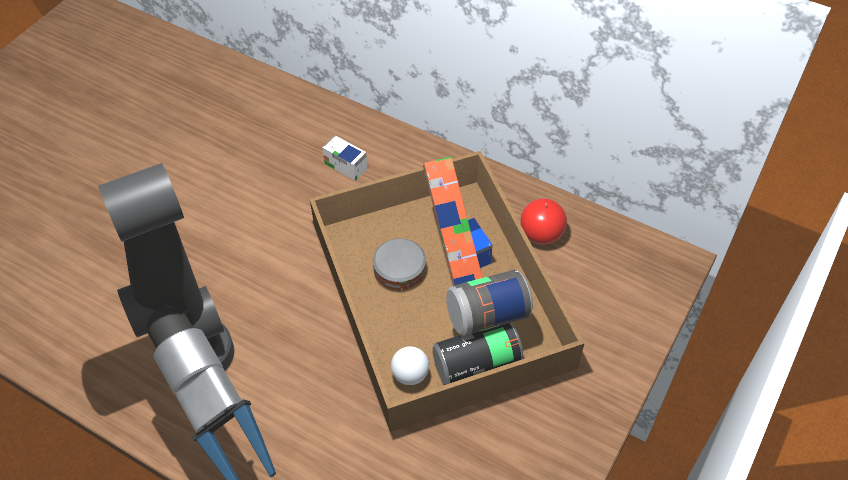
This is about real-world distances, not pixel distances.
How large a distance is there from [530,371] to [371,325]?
26.2 cm

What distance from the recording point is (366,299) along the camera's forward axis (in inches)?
58.01

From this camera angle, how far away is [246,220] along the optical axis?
1.58m

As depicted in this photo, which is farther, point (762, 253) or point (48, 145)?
point (762, 253)

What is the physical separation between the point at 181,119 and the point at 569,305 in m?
0.80

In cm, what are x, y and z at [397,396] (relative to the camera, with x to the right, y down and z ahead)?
(-3.9, 23.2, 137.0)

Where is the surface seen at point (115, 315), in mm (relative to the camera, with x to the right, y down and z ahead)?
(-488, 119, 1464)

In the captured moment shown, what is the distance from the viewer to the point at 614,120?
1.48 m

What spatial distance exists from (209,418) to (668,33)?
32.20 inches

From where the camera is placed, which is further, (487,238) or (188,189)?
(188,189)

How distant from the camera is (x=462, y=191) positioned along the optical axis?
160.5 centimetres

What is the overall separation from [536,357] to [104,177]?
838mm

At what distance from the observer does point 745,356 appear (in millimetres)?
2297

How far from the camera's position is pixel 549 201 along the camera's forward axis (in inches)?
59.34

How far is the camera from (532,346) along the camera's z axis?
1.42 m

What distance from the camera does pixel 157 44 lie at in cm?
184.5

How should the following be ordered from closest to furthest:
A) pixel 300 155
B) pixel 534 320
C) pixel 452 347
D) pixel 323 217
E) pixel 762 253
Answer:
pixel 452 347
pixel 534 320
pixel 323 217
pixel 300 155
pixel 762 253
